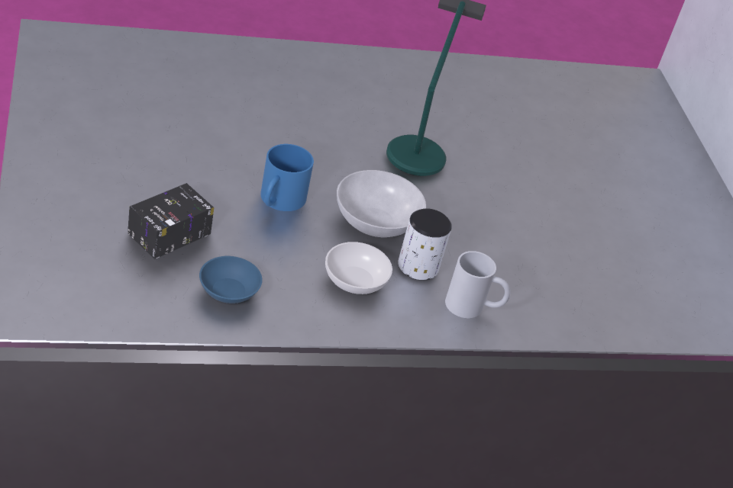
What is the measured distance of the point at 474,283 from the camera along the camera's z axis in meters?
1.99

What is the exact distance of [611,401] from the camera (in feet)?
5.01

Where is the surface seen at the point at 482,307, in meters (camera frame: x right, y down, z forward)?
(0.198, 0.109, 2.051)

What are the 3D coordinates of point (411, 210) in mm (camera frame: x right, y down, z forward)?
(82, -61, 2203)

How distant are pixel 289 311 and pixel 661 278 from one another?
720mm

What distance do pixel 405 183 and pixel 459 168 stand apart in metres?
0.19

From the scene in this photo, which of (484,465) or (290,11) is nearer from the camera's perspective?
(484,465)

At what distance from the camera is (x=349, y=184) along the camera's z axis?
220.1 cm

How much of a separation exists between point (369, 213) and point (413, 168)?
16.5 cm

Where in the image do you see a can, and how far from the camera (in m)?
(424, 244), 2.038 m

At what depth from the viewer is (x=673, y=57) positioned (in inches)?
107.82

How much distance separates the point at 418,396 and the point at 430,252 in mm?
612

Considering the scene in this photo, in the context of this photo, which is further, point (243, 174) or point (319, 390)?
point (243, 174)

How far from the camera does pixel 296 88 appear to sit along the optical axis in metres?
2.47

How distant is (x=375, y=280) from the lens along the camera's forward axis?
6.787 ft

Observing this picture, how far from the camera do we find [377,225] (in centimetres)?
218.3

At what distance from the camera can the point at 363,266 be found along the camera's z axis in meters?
2.09

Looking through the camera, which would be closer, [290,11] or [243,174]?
[243,174]
